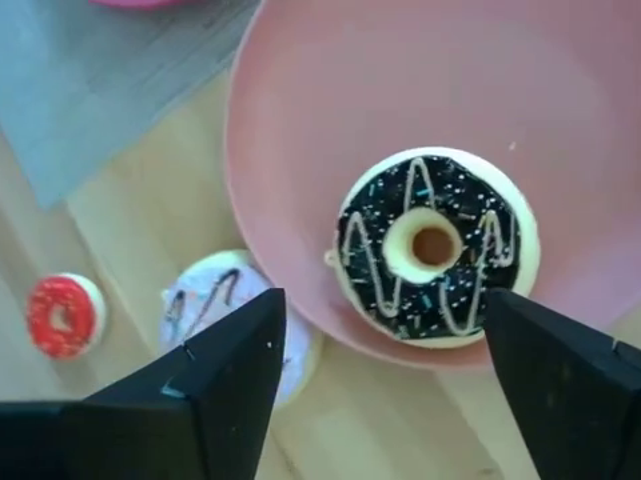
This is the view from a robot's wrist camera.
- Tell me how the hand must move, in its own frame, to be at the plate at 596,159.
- Right 9.0 centimeters / up 2.4 centimeters / forward 8.5 centimeters
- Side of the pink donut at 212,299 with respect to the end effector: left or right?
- Left
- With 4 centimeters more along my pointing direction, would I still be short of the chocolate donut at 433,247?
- Yes
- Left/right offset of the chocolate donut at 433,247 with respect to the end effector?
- Right 2.2 centimeters
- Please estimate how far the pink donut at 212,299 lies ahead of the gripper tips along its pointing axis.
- 8.9 centimeters
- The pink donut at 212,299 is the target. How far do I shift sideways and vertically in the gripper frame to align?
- Left 7.9 centimeters / down 4.4 centimeters
